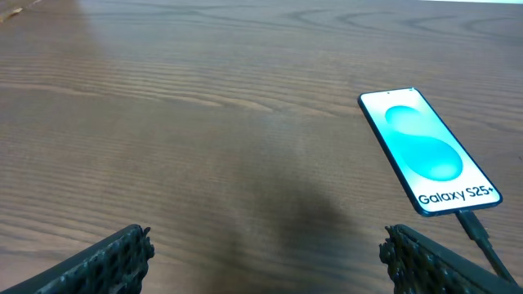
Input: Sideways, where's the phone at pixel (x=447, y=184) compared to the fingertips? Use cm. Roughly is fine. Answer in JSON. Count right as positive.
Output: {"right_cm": 17}
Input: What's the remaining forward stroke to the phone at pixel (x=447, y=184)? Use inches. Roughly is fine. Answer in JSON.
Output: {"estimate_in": 5}
